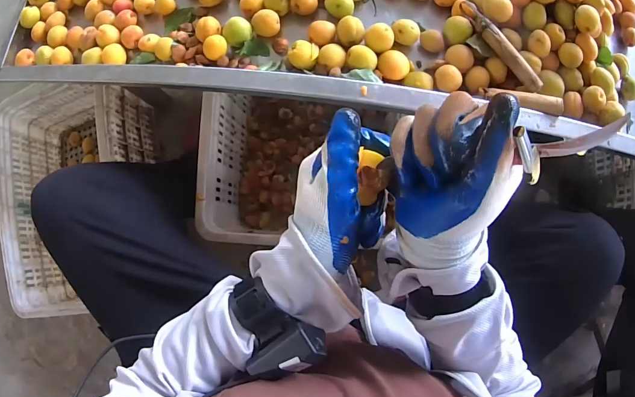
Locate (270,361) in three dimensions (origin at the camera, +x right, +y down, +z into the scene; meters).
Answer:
(-0.035, 0.136, 0.285)

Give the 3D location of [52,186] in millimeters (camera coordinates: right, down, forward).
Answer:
(-317, -8, 363)

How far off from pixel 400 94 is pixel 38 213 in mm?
456

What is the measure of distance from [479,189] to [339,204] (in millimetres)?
106

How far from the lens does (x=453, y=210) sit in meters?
0.228

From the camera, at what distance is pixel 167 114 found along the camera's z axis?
86.7 centimetres

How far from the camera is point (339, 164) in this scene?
274 mm

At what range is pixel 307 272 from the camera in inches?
11.12

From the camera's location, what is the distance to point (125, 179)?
45.0cm

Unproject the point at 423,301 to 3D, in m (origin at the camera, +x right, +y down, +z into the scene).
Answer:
(0.091, 0.087, 0.296)

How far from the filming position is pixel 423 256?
26.8 centimetres

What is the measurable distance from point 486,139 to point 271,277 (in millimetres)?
190

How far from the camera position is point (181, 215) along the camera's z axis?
56.1 cm

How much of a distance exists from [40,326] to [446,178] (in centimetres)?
116.4

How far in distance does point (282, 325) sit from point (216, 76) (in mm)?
305

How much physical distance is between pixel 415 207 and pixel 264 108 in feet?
2.163

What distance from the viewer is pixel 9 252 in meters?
0.604

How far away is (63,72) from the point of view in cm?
42.3
